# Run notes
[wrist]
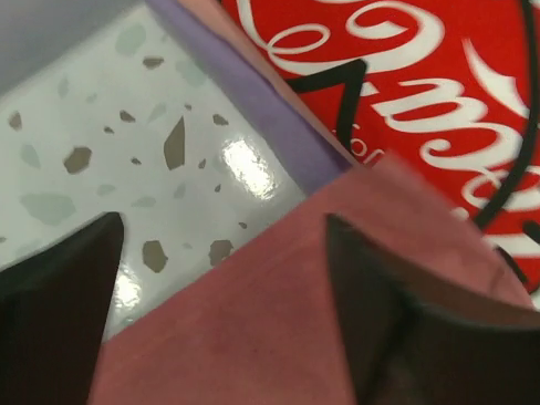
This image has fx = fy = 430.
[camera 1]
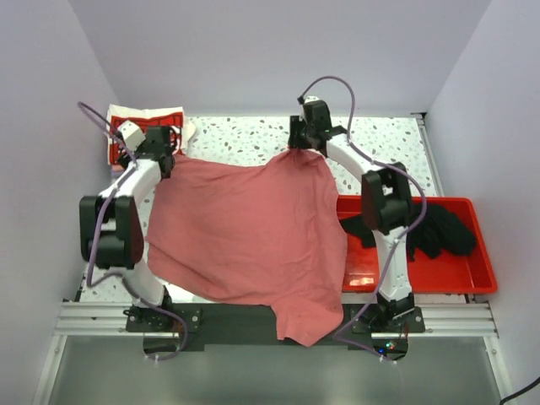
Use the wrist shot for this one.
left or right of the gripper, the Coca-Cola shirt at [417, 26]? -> right
